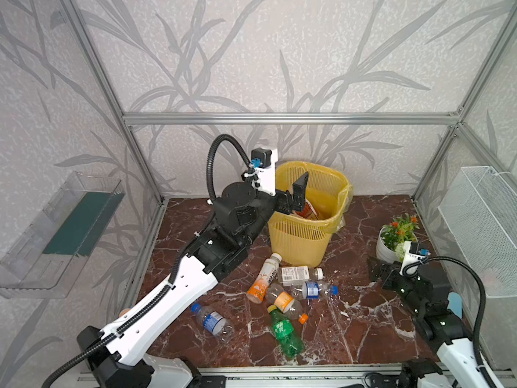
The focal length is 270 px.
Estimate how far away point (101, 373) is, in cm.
37.4
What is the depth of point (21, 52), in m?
0.603
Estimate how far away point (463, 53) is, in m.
0.822
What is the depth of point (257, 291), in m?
0.885
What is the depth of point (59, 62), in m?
0.713
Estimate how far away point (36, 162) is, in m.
0.645
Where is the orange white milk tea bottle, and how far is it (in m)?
(255, 293), 0.877 m
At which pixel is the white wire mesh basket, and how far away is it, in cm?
(516, 262), 62.1 cm
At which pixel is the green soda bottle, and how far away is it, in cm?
(293, 347), 77.3 cm
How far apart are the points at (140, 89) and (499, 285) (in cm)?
122.4
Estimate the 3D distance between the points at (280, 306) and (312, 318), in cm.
11.7
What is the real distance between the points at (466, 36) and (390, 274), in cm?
73.3
